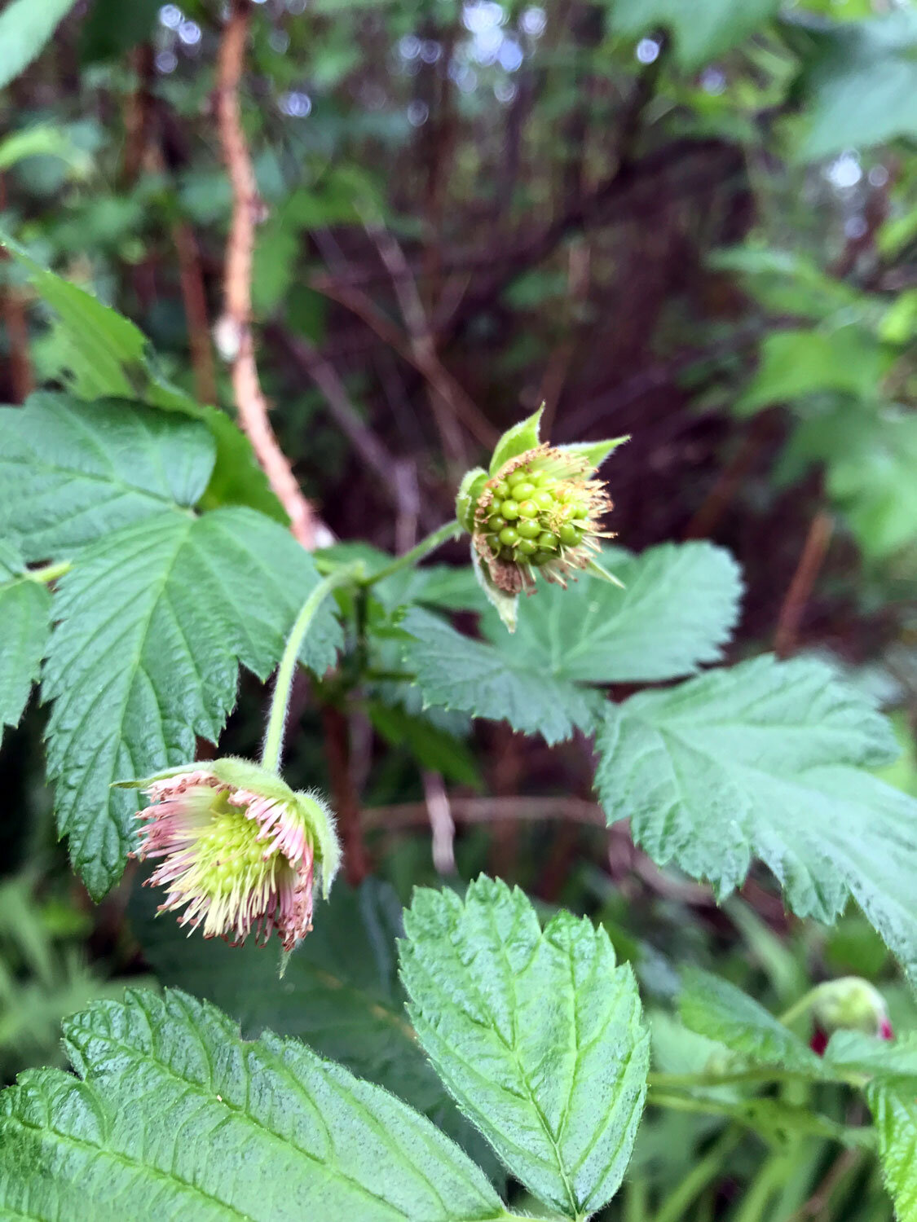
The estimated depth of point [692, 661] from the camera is 5.2 inches.
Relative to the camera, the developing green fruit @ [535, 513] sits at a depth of 4.2 inches.
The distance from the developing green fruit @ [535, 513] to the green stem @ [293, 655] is 1.3 inches.
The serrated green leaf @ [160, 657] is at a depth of 3.8 inches.
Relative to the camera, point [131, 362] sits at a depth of 4.6 inches.
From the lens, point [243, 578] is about 4.1 inches away.
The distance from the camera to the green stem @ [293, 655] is 3.9 inches.
